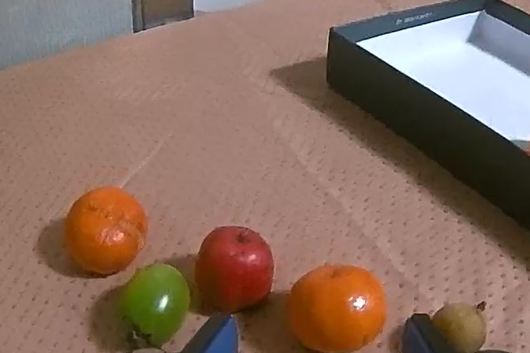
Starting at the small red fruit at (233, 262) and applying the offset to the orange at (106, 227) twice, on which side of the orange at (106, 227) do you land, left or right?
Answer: left
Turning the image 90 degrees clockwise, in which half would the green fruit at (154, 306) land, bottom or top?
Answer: top
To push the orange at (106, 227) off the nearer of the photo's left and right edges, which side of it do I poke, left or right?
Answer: right
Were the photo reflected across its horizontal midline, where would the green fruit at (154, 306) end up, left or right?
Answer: left
